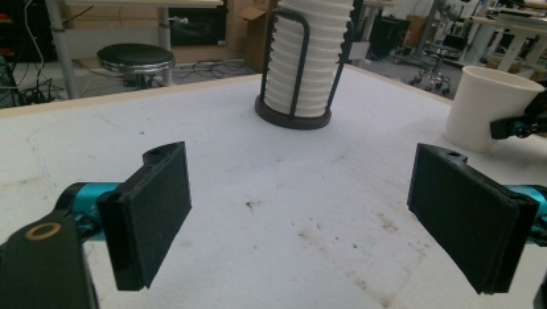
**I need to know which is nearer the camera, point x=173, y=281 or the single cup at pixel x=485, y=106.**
Point x=173, y=281.

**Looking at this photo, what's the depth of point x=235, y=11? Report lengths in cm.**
Looks like 270.5 cm.

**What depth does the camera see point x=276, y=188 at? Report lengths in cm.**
Depth: 26.1 cm.

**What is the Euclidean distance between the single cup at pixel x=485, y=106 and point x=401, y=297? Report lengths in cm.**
My estimate is 29.3 cm.

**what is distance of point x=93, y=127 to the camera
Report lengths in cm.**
That's 30.8 cm.

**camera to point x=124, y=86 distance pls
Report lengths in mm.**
Looks like 1955 mm.

